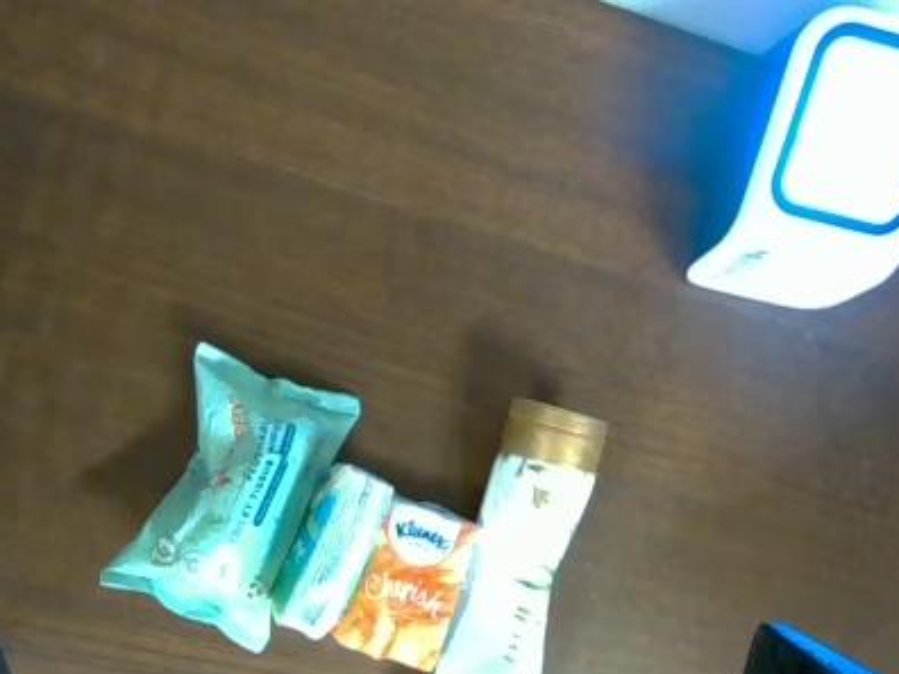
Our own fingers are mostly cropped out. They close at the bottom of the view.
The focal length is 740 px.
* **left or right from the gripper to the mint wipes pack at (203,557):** Left
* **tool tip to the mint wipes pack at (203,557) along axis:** 0.188 m
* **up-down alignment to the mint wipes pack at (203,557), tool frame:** 0.126 m down
